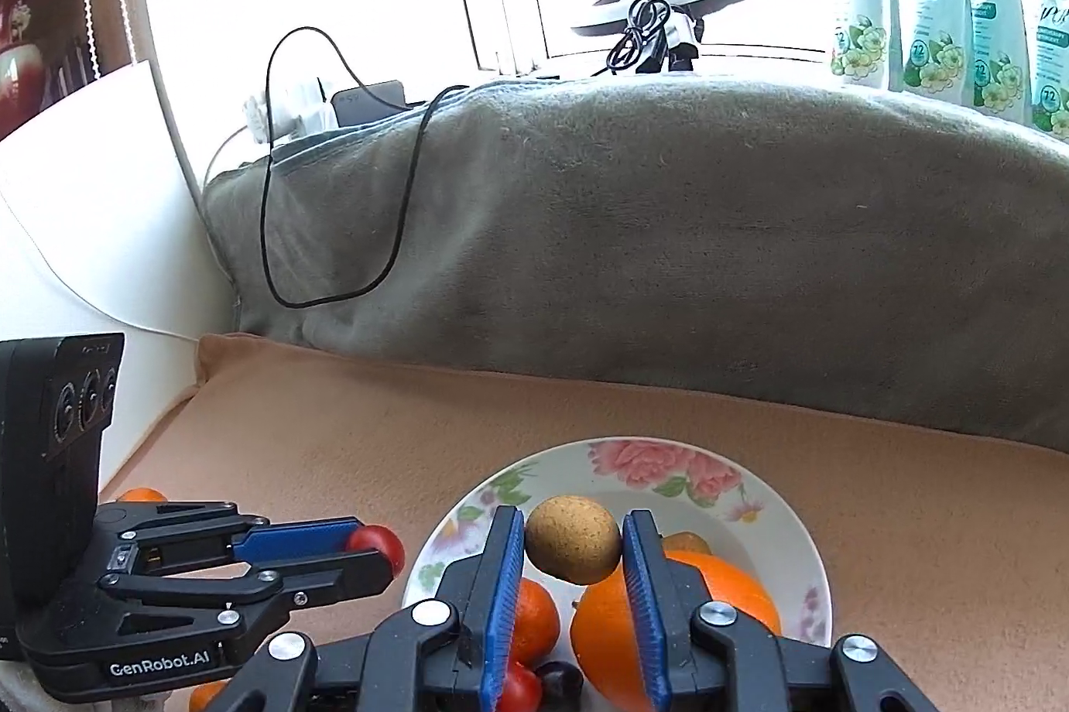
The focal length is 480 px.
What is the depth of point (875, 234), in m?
0.170
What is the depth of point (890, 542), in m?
0.190
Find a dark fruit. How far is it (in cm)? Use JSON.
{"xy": [562, 679], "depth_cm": 16.4}
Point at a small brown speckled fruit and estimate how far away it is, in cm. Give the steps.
Pixel: (570, 533)
Edges: (572, 496), (572, 582)
Size in pixels = 582 - 496 = 86 px
Physical size ≈ 2.2 cm
Distance from the camera = focal length * physical size / size in pixels = 480 * 2.2 / 86 = 12.3 cm
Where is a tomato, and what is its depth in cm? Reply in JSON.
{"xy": [523, 690], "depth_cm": 14.6}
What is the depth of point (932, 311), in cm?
17.9
